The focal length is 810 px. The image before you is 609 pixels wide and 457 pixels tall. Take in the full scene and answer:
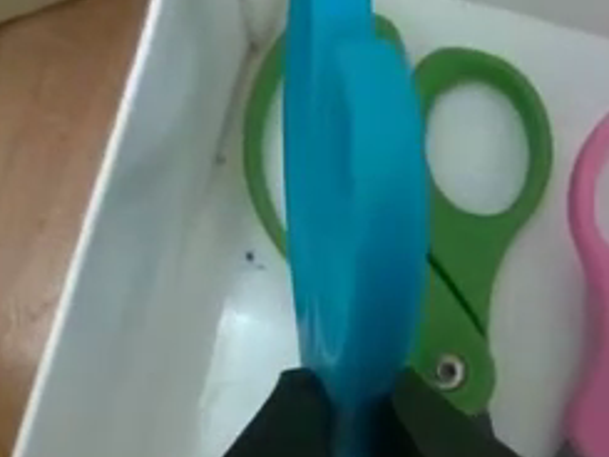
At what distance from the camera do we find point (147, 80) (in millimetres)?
101

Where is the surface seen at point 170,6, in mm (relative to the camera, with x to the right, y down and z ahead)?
(-17, -28, 103)

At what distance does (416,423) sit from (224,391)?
0.068m

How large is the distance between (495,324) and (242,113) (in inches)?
2.42

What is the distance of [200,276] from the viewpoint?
0.486 ft

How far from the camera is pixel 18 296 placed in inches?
6.03

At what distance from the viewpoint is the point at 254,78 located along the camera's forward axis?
155 millimetres

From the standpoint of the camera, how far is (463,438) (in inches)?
3.23

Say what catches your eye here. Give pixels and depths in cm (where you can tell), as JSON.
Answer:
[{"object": "blue scissors", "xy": [346, 190]}, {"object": "white bin", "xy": [190, 252], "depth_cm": 14.6}]

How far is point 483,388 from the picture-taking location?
0.142 meters

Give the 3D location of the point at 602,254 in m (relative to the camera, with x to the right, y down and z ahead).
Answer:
(0.054, 0.005, 0.146)

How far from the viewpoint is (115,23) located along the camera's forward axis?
164mm

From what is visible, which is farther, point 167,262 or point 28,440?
point 167,262

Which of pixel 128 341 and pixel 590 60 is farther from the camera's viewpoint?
pixel 590 60

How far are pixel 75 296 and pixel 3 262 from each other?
0.215ft

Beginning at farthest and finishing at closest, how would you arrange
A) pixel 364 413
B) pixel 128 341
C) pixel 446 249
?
pixel 446 249
pixel 128 341
pixel 364 413

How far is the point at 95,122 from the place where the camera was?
16.0 centimetres

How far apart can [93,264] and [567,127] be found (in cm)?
9.7
